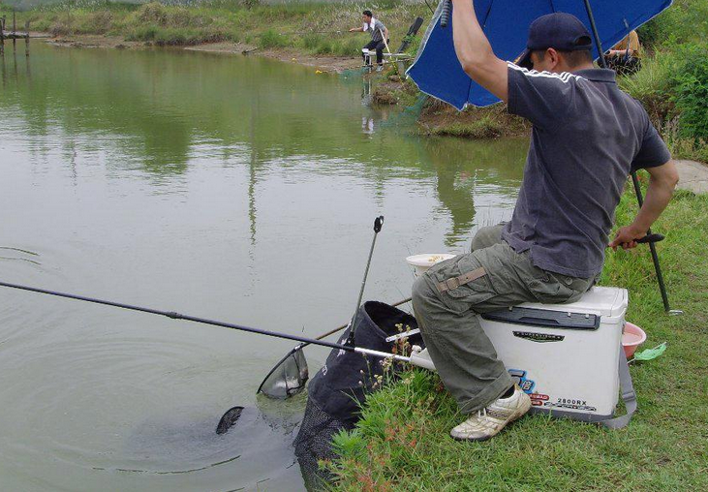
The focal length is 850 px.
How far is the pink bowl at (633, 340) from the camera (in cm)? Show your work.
Edges: (632, 323), (628, 359)
True span ≈ 17.3 cm
Apparent span = √((632 - 628)² + (359 - 323)²) = 36 px
Distance from the camera = focal length · true span / apparent span = 850 · 17.3 / 36 = 408.5 cm
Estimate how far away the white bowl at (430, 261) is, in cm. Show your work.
Edges: (414, 275), (455, 254)
True span ≈ 24.0 cm
Apparent span = √((455 - 414)² + (275 - 254)²) = 46 px
Distance from the camera = focal length · true span / apparent span = 850 · 24.0 / 46 = 443.5 cm
